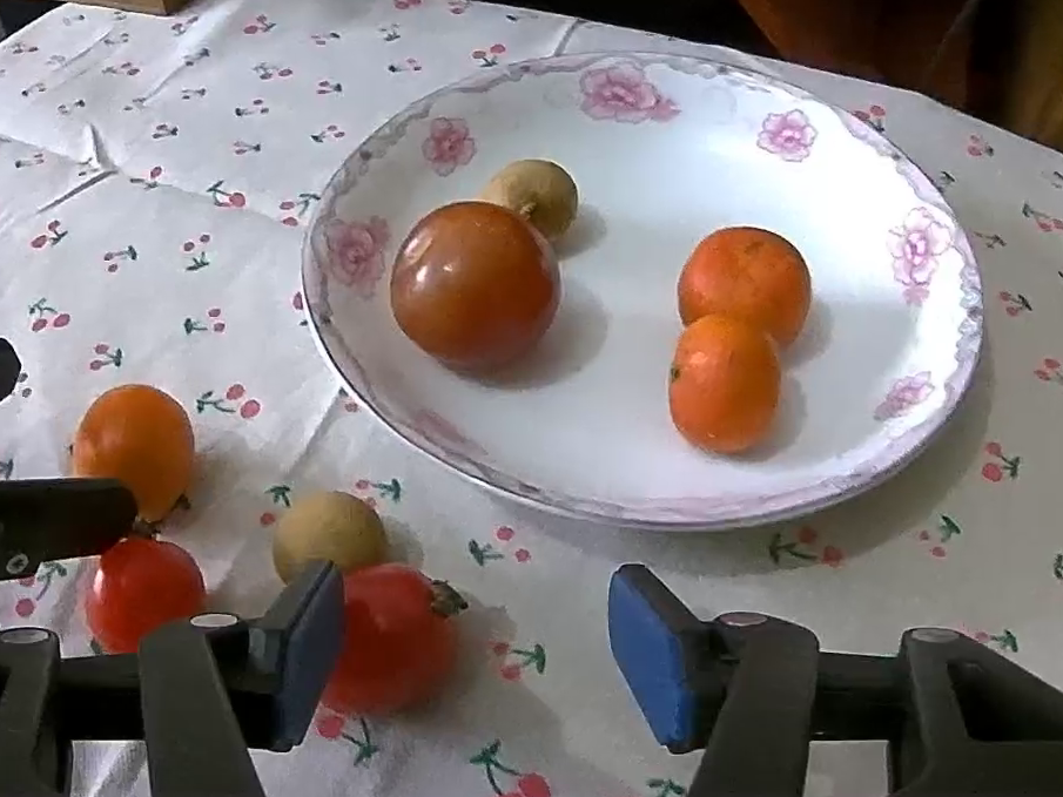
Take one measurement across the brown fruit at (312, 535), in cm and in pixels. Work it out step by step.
Actual size ≈ 2.5 cm
Edges: (273, 541), (383, 525)
Size in pixels = √((383 - 273)² + (541 - 525)²) = 111 px
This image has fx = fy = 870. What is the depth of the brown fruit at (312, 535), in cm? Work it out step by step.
Depth = focal length · actual size / size in pixels = 870 · 2.5 / 111 = 19.6 cm
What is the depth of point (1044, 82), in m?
0.332
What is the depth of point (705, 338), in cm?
19.3
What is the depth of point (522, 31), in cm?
35.5
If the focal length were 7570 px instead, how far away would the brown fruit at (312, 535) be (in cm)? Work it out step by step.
Depth = focal length · actual size / size in pixels = 7570 · 2.5 / 111 = 170.5 cm
